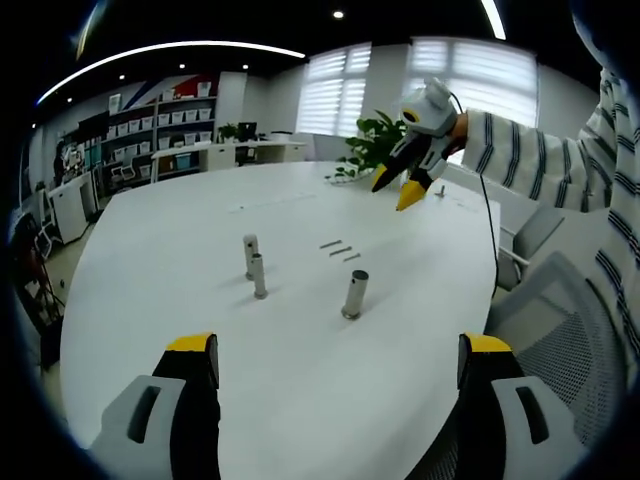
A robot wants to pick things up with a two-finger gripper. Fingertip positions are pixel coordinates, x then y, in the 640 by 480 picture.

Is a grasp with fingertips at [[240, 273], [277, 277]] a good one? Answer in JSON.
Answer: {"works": true}

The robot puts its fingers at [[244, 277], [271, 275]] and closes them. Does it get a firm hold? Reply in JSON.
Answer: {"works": true}

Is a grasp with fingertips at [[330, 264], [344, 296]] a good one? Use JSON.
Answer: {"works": false, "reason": "finger_hits_object"}

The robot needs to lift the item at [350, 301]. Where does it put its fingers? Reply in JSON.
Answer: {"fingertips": [[338, 291], [371, 299]]}

